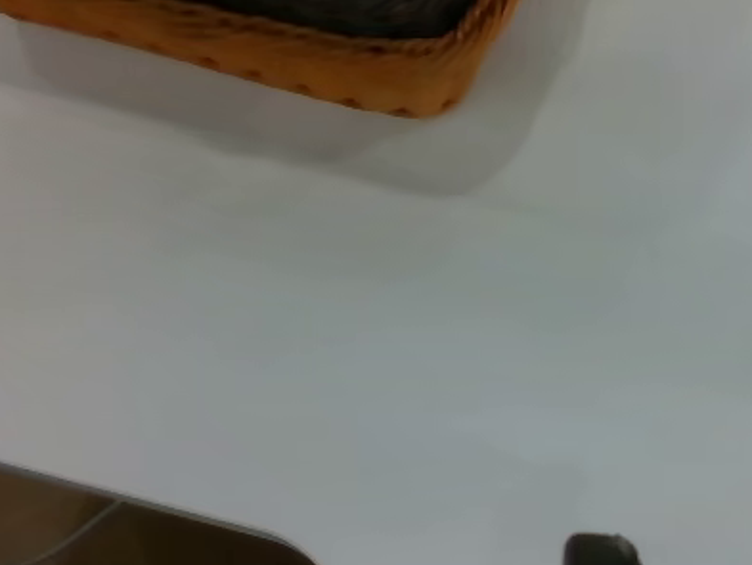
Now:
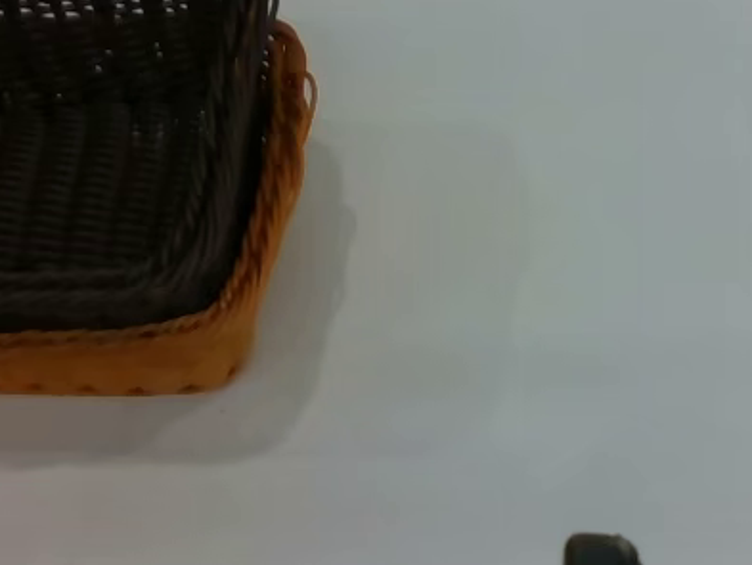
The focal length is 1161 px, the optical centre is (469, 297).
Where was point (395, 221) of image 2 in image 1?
out of view
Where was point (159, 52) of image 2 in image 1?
out of view
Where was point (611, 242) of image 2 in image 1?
out of view
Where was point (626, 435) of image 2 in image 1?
out of view
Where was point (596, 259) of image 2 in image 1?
out of view
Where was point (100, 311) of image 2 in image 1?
[337, 14]
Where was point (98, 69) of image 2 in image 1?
out of view
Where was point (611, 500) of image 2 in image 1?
out of view
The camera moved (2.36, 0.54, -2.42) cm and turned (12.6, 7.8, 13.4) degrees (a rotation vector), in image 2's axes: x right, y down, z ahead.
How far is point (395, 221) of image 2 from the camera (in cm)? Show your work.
Same point in image 1: out of view, so can't triangulate
Estimated depth ≈ 58.1 cm
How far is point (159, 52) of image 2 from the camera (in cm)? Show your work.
Same point in image 1: out of view, so can't triangulate
Estimated depth ≈ 58.8 cm
